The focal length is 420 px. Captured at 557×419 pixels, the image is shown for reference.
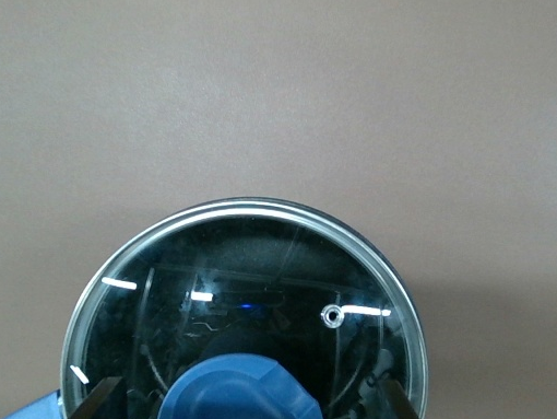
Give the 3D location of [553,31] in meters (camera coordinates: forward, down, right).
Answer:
(0.281, -0.117, 0.181)

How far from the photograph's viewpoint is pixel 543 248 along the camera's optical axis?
285mm

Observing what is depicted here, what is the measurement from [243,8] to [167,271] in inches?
6.98

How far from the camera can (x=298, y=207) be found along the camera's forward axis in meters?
0.20

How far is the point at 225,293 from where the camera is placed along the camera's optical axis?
0.678 feet

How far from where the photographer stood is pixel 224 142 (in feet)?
0.91

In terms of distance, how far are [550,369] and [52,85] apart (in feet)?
1.26

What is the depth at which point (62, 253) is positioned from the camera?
27.7 centimetres

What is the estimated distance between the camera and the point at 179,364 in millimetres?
206

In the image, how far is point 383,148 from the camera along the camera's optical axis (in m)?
0.28

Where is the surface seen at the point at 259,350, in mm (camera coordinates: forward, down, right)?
(197, 67, -9)

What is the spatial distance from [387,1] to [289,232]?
17.6 centimetres

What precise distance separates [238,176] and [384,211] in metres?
0.10

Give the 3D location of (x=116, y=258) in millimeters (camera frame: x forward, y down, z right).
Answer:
(196, 23, -75)

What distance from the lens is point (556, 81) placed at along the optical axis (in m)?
0.28

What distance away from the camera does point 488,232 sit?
284mm

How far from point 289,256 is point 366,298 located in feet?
0.14

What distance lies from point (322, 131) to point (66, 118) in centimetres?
16.6
